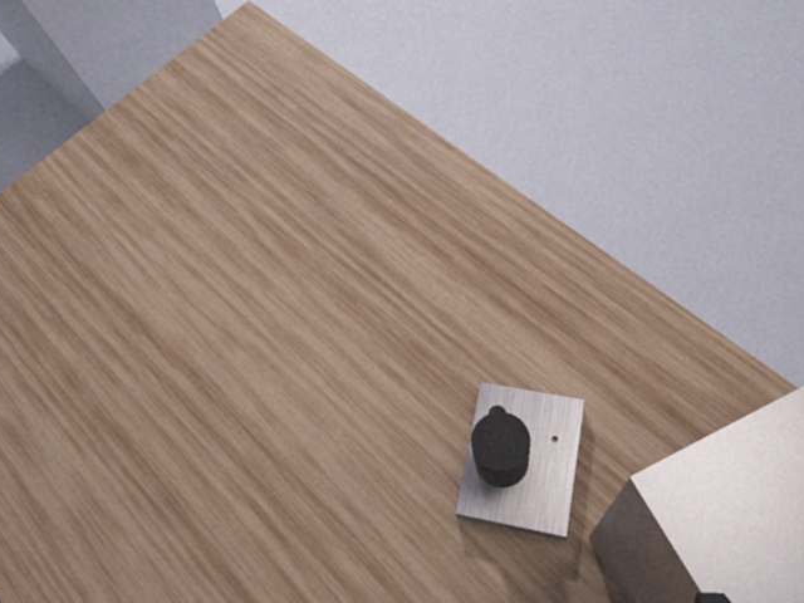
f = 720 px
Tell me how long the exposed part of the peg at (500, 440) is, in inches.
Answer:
Approx. 2.1 inches.
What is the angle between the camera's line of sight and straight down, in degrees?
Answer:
Approx. 27°.
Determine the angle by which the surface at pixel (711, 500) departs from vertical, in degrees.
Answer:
Approx. 90°.
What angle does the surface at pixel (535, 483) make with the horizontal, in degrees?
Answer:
Approx. 0°.
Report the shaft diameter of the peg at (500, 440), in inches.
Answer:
Approx. 1.4 inches.
